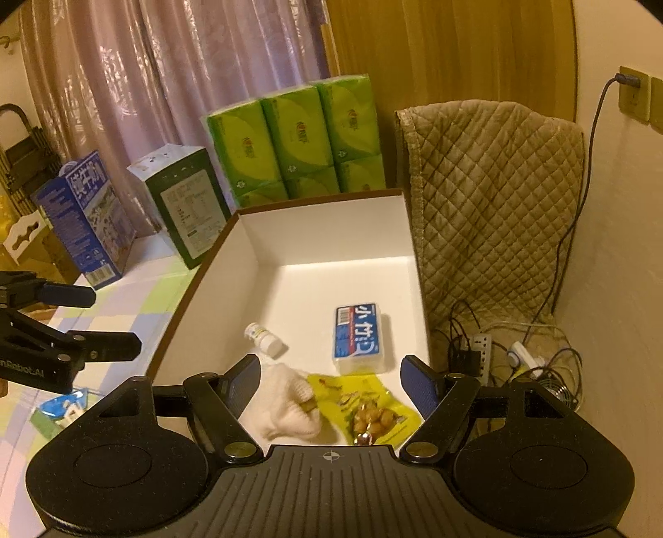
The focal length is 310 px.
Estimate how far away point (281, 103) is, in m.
0.38
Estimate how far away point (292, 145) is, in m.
0.43
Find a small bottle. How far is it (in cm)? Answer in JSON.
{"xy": [270, 344], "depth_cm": 37.2}
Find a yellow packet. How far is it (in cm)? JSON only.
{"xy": [342, 397], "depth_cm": 31.0}
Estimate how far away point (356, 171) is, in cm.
47.9
